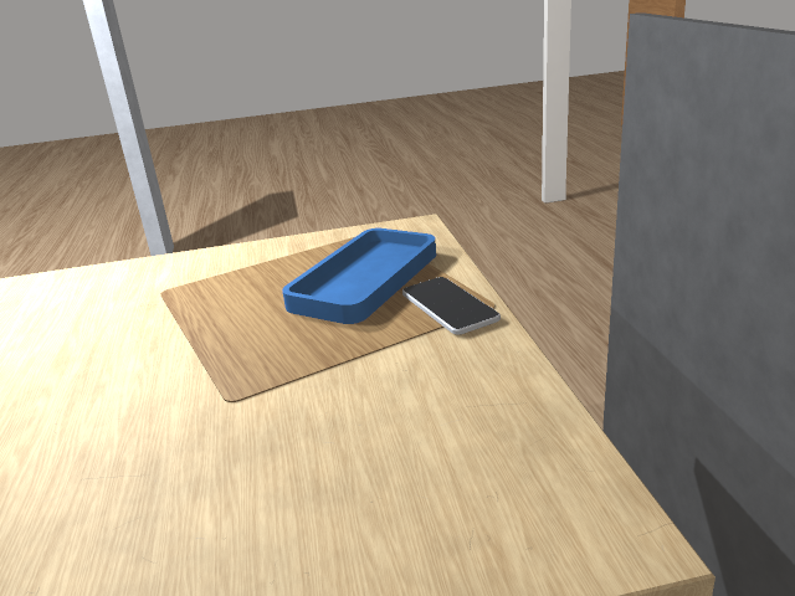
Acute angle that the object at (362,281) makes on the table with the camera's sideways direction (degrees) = 62
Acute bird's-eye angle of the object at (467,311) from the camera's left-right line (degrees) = 62
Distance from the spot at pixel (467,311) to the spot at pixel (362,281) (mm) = 175
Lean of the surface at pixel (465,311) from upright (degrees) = 90
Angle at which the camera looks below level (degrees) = 27
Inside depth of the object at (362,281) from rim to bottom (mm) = 19
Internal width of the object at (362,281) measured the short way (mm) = 107
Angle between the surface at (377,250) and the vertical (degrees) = 90
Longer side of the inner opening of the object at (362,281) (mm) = 229
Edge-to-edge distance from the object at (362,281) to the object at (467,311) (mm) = 11
